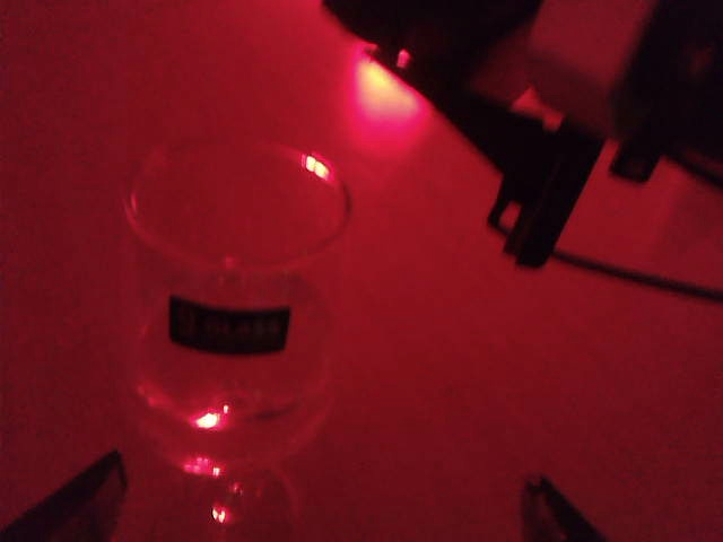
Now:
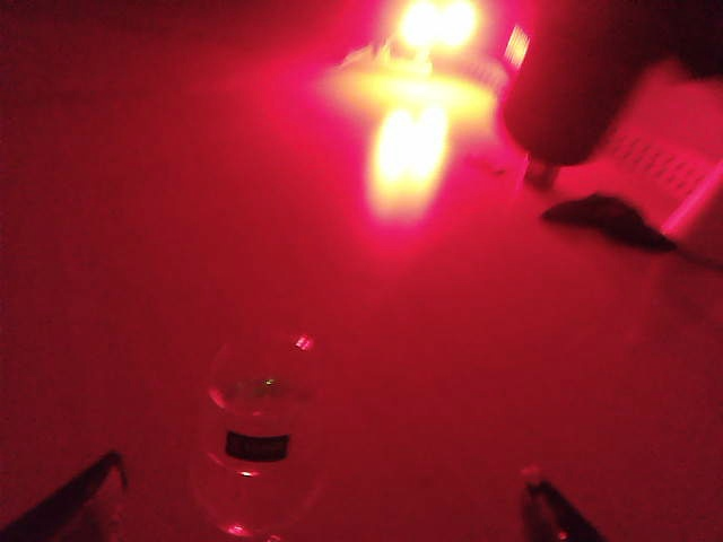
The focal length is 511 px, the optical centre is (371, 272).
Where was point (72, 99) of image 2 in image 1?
out of view
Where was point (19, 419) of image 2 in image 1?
out of view
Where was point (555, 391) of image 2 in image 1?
[589, 286]
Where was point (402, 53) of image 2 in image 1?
out of view
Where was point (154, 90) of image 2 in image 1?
out of view
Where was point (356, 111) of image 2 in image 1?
out of view
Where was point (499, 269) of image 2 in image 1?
hidden
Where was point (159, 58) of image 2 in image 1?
out of view
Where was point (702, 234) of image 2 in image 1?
out of view
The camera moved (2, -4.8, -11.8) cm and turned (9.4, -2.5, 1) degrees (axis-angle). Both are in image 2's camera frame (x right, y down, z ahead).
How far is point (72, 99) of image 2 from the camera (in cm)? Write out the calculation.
In image 1: out of view, so can't triangulate
Depth by eye ~ 106.1 cm
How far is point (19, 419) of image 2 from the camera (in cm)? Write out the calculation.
In image 1: out of view, so can't triangulate
Depth by eye ~ 46.6 cm
